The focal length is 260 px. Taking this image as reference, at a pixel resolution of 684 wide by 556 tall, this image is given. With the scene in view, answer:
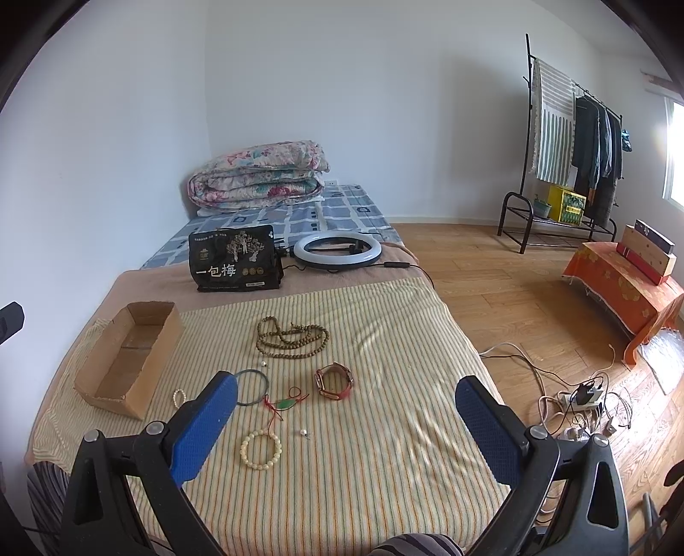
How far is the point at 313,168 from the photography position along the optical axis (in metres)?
1.165

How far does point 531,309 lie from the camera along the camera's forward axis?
102.8 centimetres

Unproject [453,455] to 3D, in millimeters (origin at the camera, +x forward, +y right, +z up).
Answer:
(283, 146, -211)

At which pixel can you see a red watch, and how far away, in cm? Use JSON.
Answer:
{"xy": [334, 380], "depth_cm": 40.2}

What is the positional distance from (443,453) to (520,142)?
7.692 ft

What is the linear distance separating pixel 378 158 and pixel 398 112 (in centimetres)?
37.0

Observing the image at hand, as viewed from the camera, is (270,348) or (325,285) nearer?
(270,348)

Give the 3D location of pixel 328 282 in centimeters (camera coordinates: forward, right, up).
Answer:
(63.9, -3.9, 3.6)

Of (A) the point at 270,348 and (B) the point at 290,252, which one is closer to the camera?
(A) the point at 270,348

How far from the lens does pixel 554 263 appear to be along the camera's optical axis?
4.673ft

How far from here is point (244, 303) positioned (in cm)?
56.0

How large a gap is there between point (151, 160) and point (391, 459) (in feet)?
4.305

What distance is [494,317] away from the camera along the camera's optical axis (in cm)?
100.9

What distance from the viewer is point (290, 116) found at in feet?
4.557

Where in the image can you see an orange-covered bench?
(619, 282)

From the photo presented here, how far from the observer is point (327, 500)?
24.5cm

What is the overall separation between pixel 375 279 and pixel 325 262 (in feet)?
0.433

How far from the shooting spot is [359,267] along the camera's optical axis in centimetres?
68.4

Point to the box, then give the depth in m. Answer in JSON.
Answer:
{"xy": [128, 359], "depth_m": 0.400}

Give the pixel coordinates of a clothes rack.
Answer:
[568, 141]

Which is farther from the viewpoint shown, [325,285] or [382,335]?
[325,285]
